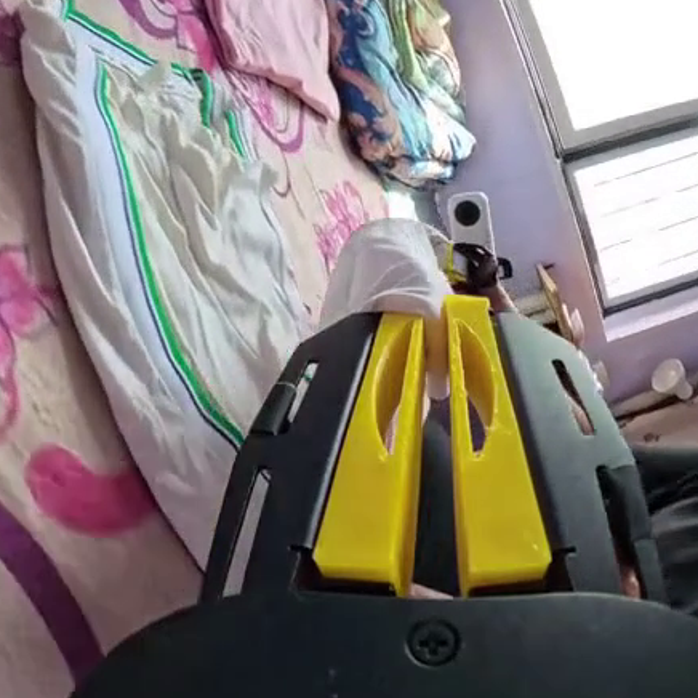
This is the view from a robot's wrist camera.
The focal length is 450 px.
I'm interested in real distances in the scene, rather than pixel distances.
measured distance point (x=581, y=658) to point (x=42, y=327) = 27 centimetres
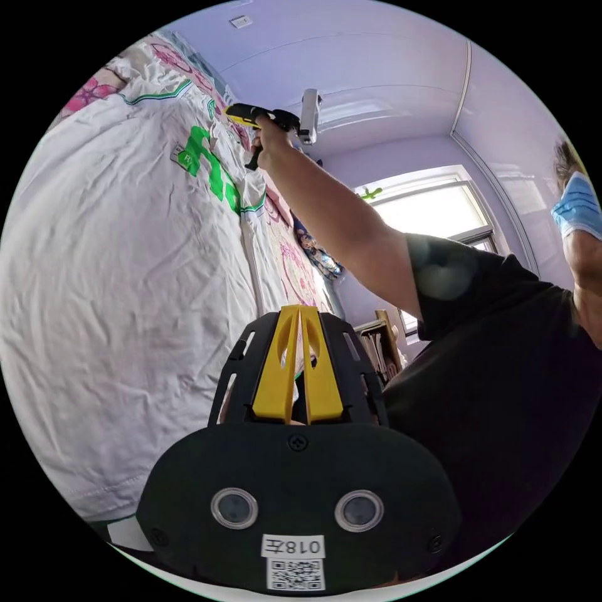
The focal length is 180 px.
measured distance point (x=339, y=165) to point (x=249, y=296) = 226 centimetres
